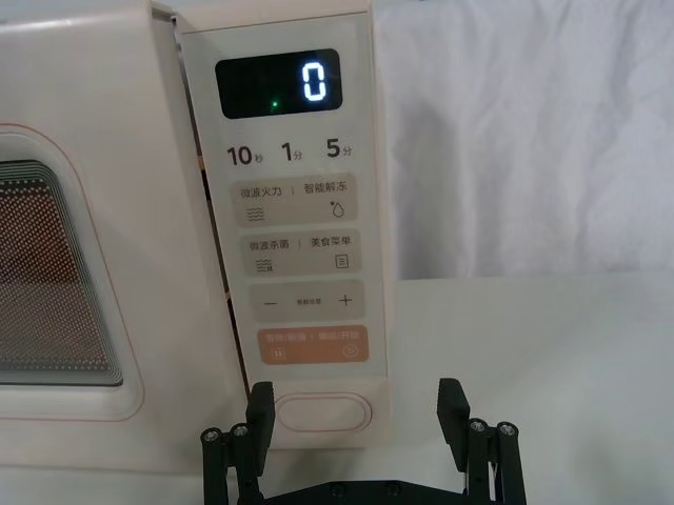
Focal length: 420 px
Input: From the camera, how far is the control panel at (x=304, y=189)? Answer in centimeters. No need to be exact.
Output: 19
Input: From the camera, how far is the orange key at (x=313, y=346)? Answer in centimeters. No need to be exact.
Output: 22
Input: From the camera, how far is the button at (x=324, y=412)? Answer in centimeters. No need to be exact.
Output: 24
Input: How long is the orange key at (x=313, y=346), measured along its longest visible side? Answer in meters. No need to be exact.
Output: 0.06
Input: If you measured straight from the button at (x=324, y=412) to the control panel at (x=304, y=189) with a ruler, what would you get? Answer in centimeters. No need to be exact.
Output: 13
